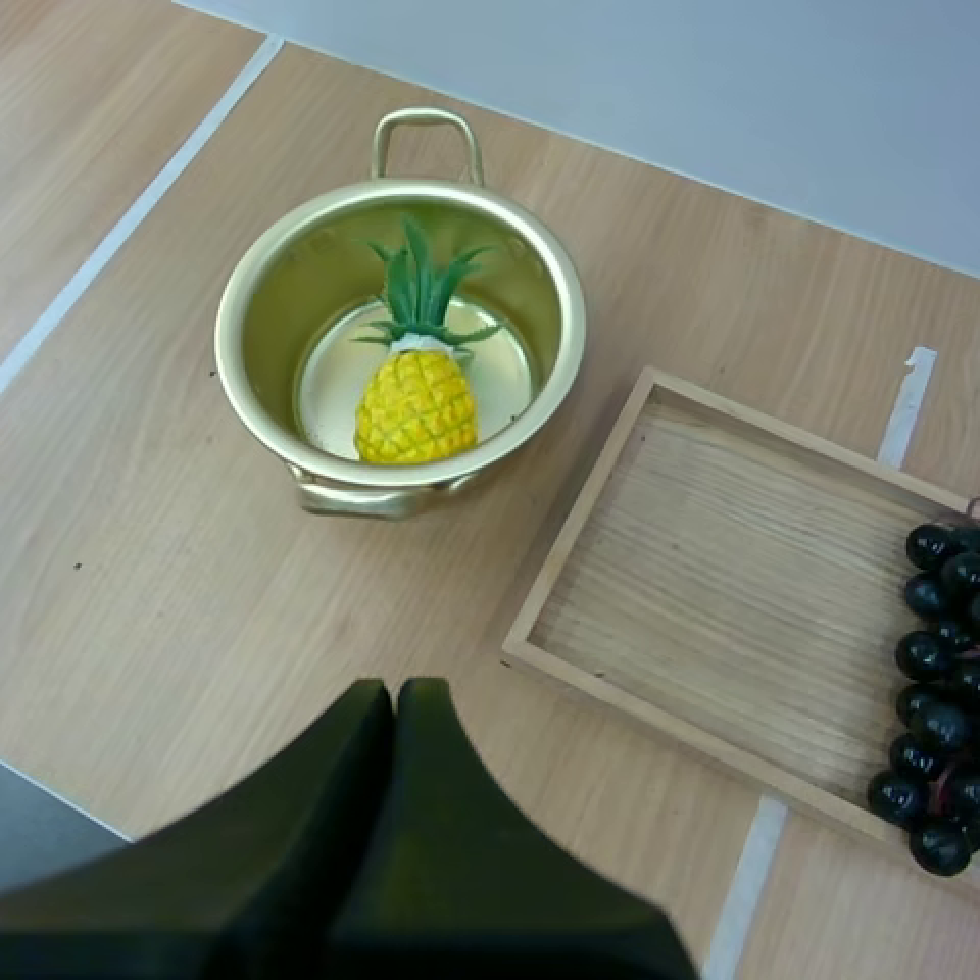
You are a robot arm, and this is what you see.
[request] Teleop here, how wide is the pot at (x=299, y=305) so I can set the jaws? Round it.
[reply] 6 inches.
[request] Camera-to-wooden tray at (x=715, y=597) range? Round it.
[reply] 14 inches.
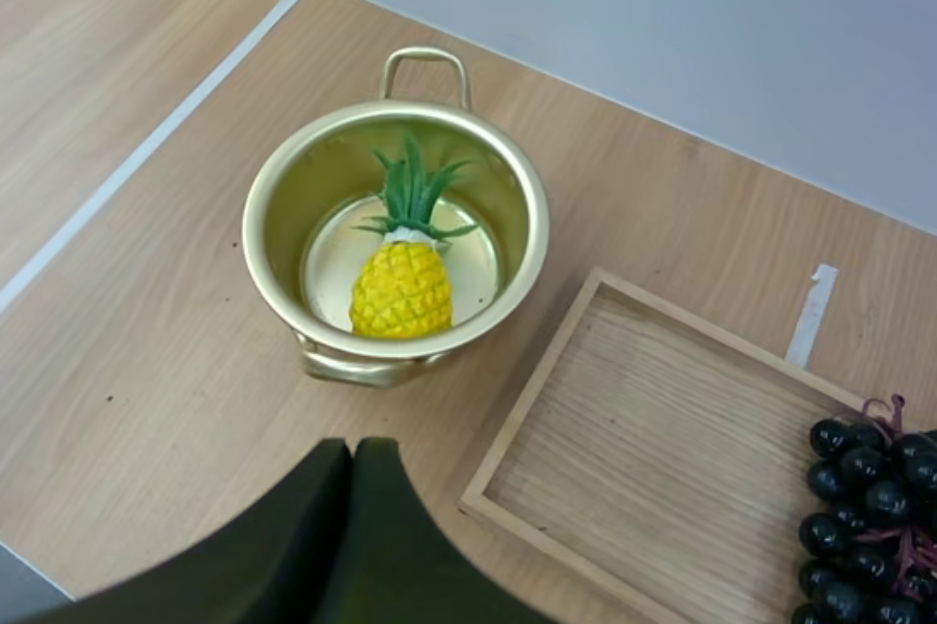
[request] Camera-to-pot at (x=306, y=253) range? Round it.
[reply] 17 inches.
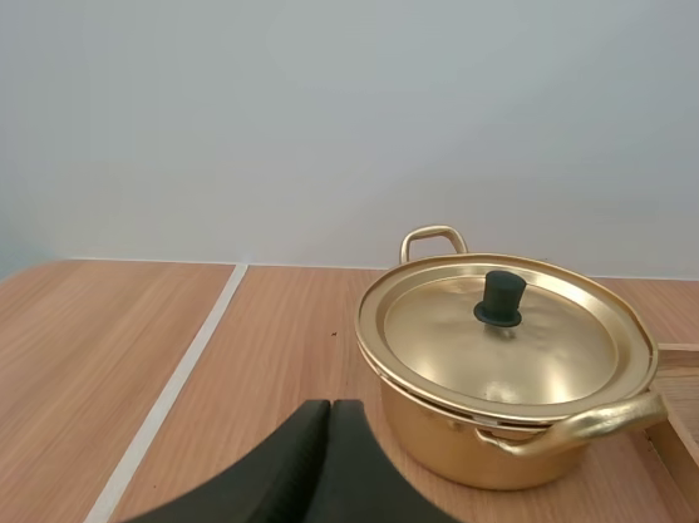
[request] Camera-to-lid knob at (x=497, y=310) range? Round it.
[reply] 11 inches.
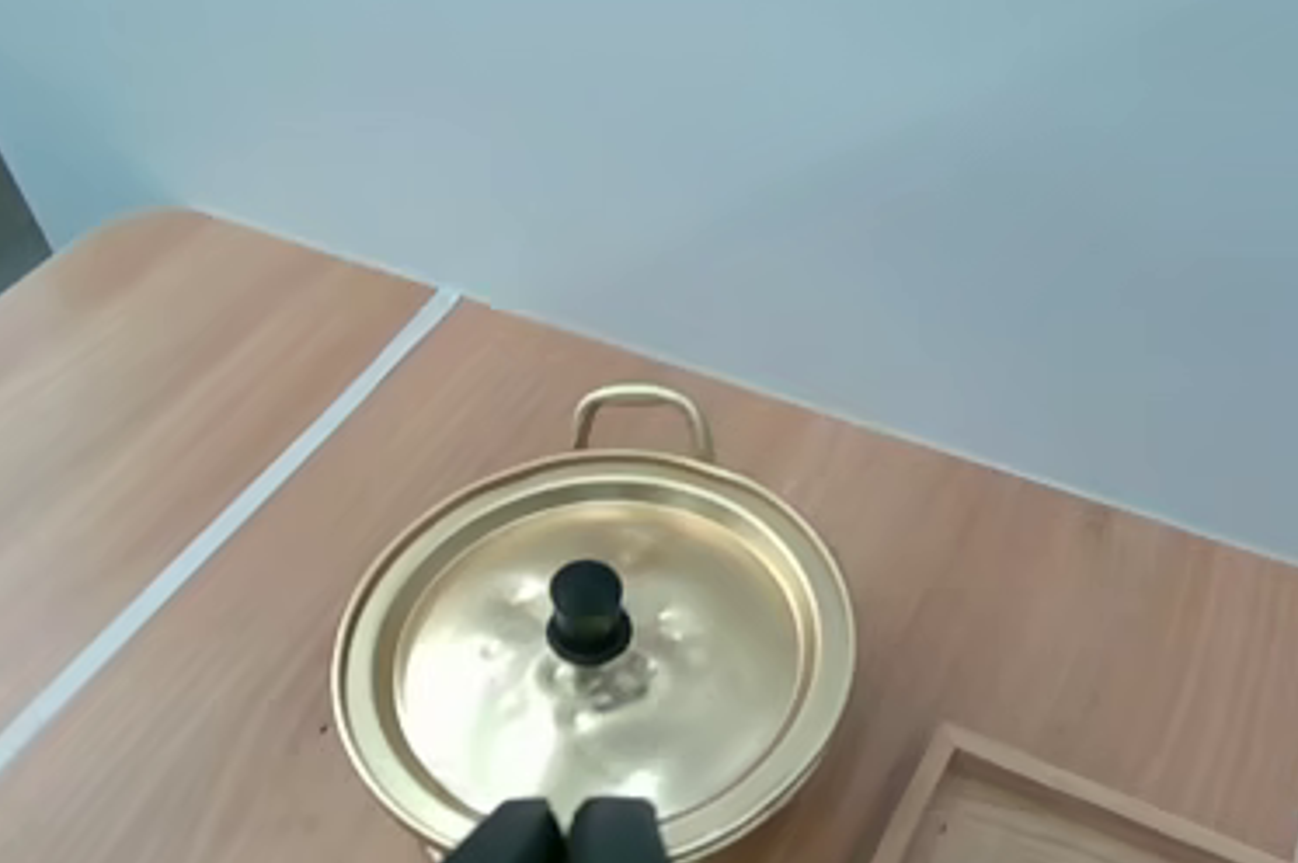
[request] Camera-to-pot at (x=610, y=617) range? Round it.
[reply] 17 inches.
